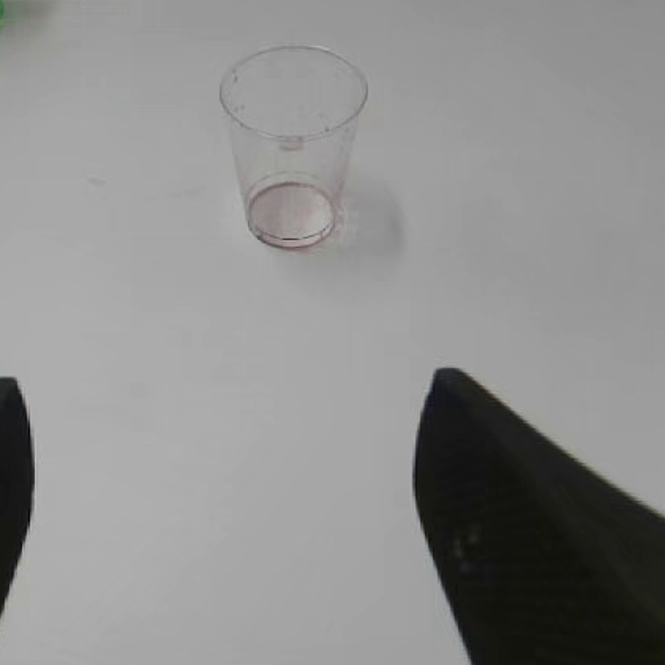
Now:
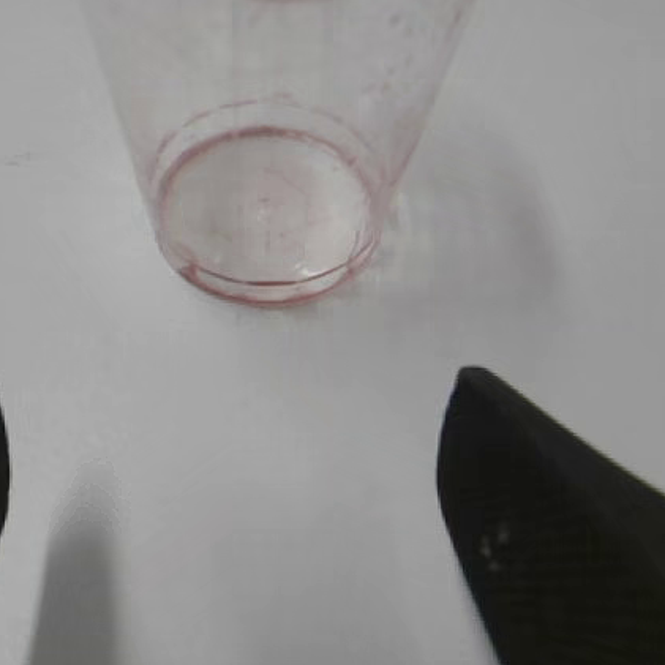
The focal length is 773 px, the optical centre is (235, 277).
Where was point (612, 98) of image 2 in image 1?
[446, 171]
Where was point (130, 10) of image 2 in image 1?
[248, 150]
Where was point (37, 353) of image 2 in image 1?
[204, 264]
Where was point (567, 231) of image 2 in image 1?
[414, 225]
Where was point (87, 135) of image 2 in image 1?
[219, 184]
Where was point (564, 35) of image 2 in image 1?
[432, 142]
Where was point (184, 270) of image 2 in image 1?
[258, 235]
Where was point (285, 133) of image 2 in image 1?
[293, 184]
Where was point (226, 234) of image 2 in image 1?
[275, 220]
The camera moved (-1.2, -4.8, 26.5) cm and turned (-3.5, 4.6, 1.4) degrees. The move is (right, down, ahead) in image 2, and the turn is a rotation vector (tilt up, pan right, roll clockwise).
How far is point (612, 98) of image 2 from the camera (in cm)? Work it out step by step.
Match in image 1: (446, 171)
Lens distortion: small
Corrected for the turn = (446, 171) rotated by (3.5, -4.6, -1.4) degrees = (379, 120)
Disparity in x = 379 − 612 = -233 px
Pixels from centre = 379 − 235 = 144 px
Depth = (focal length × move right − pixels from centre × move ahead) ÷ disparity = (773 × (-1.2) − 144 × 26.5) ÷ (-233) = (-927.6 − 3816) ÷ (-233) = -4743.6 ÷ (-233) = 20.4 cm
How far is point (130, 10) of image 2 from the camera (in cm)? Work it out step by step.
Match in image 1: (248, 150)
Lens distortion: small
Corrected for the turn = (248, 150) rotated by (3.5, -4.6, -1.4) degrees = (182, 101)
Disparity in y = 101 − 10 = 91 px
Pixels from centre = 101 − 277 = -176 px
Depth = (focal length × move down − pixels from centre × move ahead) ÷ disparity = (773 × (-4.8) − (-176) × 26.5) ÷ 91 = (-3710.4 − (-4664)) ÷ 91 = 953.6 ÷ 91 = 10.5 cm
